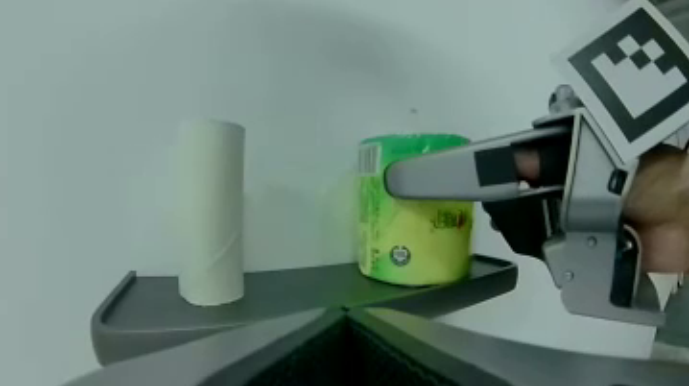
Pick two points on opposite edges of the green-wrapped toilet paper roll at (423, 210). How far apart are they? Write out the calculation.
Real size ≈ 7.9 cm
Opposite edges: (359, 210), (471, 210)
Apparent size = 471 − 359 = 112 px
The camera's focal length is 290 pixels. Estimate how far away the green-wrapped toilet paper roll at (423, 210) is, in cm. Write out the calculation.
Depth = focal length × real size / apparent size = 290 × 7.9 / 112 = 20.5 cm
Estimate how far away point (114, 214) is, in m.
0.172
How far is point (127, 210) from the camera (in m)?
0.177
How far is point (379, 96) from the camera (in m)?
0.272
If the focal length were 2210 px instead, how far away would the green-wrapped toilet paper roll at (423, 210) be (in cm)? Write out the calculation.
Depth = focal length × real size / apparent size = 2210 × 7.9 / 112 = 155.9 cm
